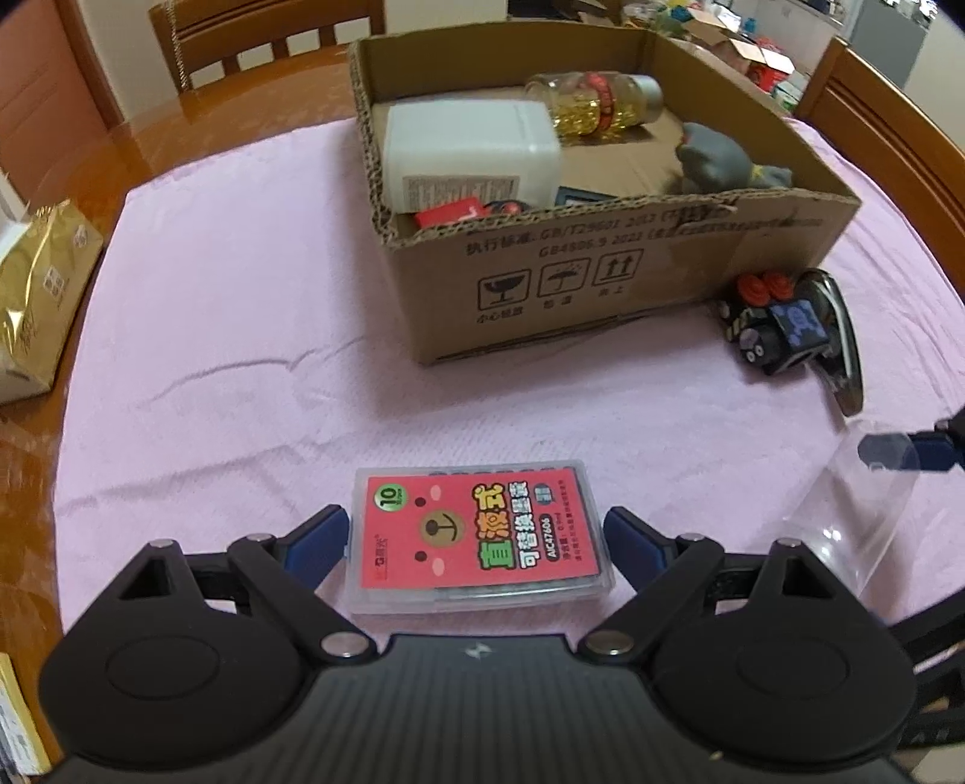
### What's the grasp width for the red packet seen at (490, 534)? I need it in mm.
45 mm

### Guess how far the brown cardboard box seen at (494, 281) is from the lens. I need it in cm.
15.6 cm

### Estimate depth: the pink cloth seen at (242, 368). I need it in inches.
7.7 in

